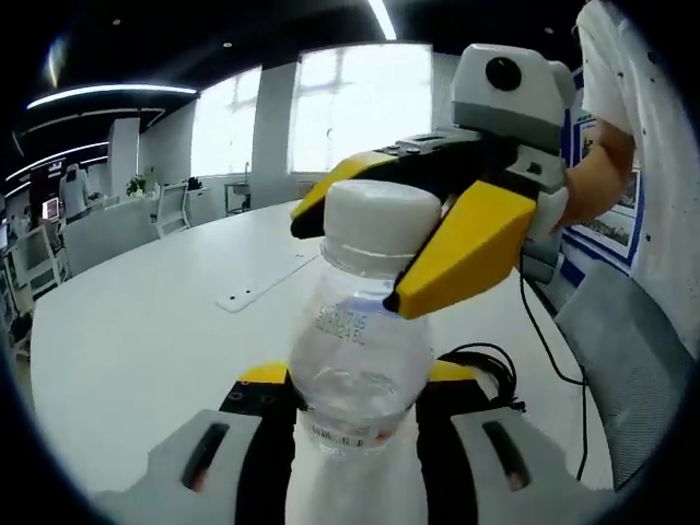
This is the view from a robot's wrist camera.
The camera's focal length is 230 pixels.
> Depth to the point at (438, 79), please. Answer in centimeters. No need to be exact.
182 cm
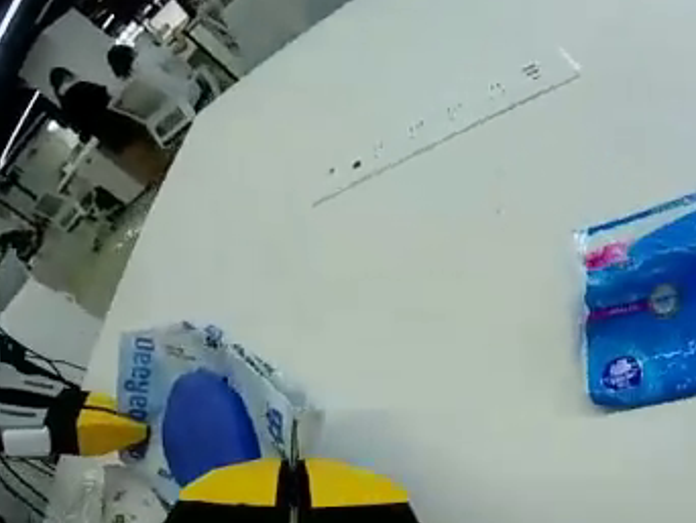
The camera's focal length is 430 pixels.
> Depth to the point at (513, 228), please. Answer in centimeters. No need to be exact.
27 cm
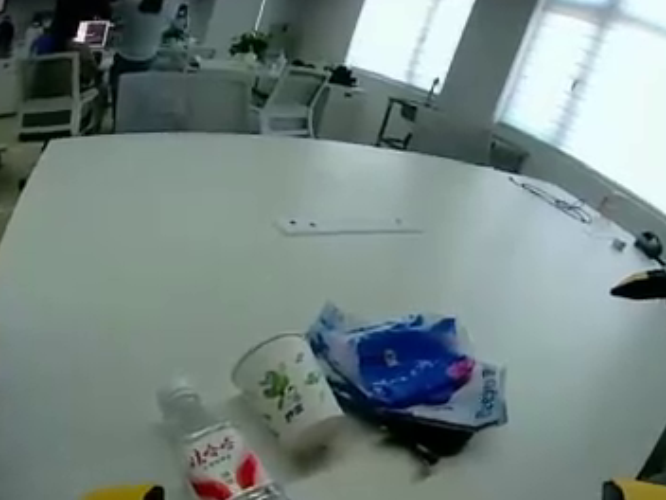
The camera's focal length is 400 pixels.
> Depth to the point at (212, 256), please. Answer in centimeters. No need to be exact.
52 cm
